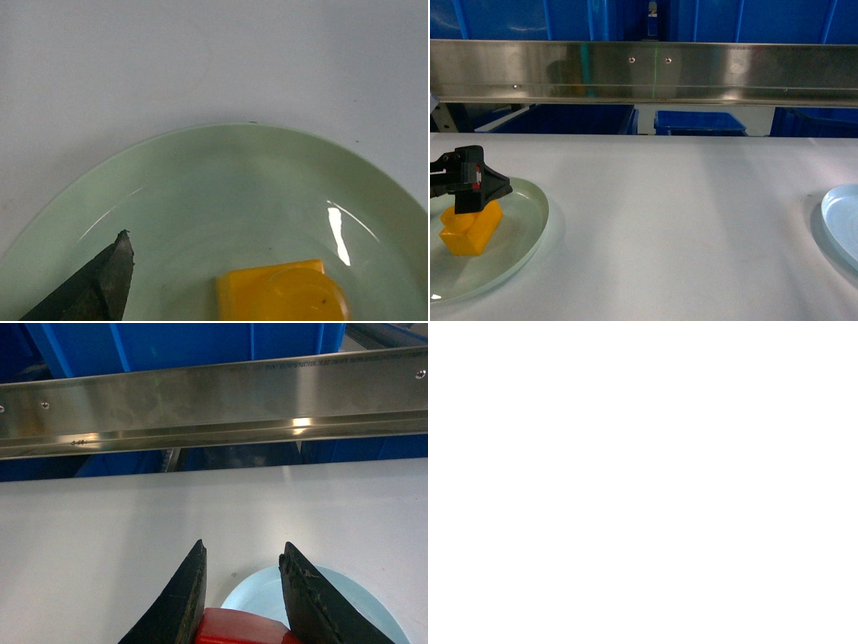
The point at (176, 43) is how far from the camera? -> 7.4 inches
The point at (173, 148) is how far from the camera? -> 5.9 inches
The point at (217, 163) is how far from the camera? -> 6.1 inches
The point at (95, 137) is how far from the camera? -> 6.4 inches
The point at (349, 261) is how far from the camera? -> 6.0 inches
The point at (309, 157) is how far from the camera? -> 6.1 inches
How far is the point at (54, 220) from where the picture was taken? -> 5.3 inches
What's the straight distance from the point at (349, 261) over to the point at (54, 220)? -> 4.6 inches
